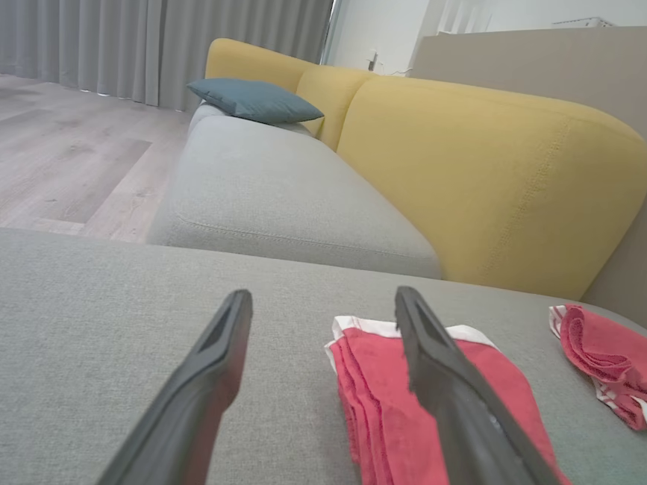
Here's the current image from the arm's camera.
Prompt: How much further away from here is the surface at (180, 127) than the surface at (28, 409)?
Response: 262.1 cm.

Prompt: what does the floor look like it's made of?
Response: it looks like pale wood or wood-effect planks.

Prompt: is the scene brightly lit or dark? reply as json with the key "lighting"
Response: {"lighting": "bright"}

Prompt: how far is it the surface at (180, 127) to the blue pillow at (254, 98)
Response: 143.5 cm.

Prompt: Estimate depth: the surface at (443, 410).
Response: 7.2 cm.

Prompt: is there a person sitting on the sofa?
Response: no, nobody's there

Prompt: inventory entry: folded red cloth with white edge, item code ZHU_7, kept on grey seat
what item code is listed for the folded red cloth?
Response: ZHU_7

Prompt: From the camera's point of view, which is nearer: the surface at (643, 148) or the blue pillow at (254, 98)?
Response: The surface at (643, 148).

